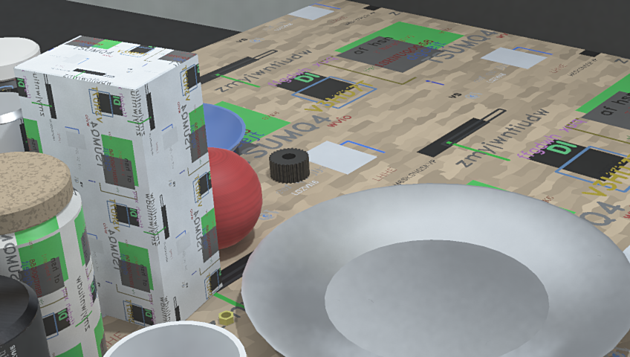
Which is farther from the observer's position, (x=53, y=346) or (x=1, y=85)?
(x=1, y=85)

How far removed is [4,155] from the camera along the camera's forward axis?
598mm

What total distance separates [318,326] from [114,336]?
0.450 feet

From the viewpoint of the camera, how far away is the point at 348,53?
113.2cm

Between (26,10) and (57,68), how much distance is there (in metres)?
3.653

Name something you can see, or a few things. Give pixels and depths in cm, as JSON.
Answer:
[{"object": "plate", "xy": [437, 277], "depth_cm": 70.6}, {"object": "gear", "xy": [289, 165], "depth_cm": 84.6}]

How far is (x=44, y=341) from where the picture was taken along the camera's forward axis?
1.708 feet

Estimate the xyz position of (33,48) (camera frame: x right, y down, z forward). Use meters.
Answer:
(-0.218, -0.100, 0.778)

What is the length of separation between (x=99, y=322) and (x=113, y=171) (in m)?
0.093

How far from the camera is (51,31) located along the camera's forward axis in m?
3.814

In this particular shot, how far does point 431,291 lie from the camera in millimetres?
692

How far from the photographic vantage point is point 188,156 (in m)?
0.648

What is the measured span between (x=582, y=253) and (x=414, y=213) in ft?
0.438

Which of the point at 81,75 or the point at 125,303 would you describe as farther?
the point at 125,303

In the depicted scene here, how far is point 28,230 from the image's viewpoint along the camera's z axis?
547 mm

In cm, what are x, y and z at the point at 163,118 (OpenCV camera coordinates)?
(-9.3, -3.7, 61.6)

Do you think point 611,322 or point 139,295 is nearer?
point 611,322

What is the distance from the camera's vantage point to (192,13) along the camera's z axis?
12.482ft
